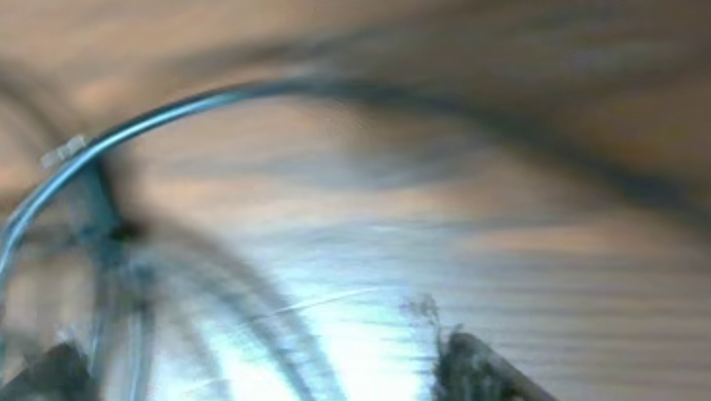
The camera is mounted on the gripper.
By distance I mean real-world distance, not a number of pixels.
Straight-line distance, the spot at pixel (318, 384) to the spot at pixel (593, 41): one hundred four millimetres.
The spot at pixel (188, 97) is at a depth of one hundred sixty-four millimetres.
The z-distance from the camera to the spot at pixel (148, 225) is one hundred seventy-one millimetres.
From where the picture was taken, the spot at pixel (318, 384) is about one hundred sixty-five millimetres away.
